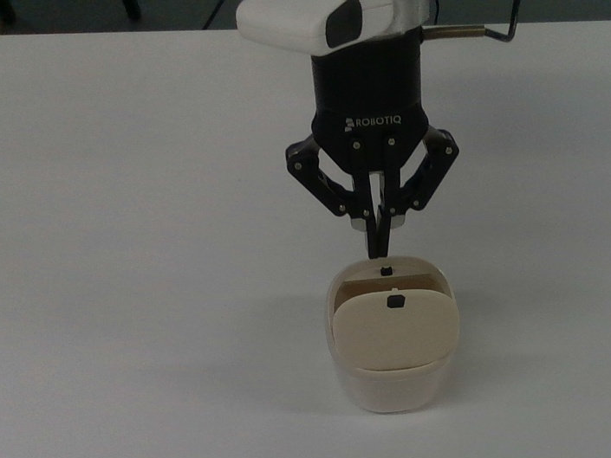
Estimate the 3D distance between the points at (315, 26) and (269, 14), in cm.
3.1
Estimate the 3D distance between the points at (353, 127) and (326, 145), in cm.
2.3
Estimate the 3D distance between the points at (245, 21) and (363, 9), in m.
0.070
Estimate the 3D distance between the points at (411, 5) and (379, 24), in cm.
2.7
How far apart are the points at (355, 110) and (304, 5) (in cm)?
8.7
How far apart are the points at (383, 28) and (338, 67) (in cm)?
4.2
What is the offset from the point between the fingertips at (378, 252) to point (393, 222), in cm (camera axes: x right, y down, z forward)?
1.2, -2.2, -2.1
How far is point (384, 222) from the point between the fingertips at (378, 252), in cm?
3.5
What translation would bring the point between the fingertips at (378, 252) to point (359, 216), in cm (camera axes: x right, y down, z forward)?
-1.3, -2.5, -3.6
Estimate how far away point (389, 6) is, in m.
0.468
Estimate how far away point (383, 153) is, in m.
0.560
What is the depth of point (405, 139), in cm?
55.6
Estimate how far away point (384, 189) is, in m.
0.570
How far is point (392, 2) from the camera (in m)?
0.468
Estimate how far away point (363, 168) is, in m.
0.558
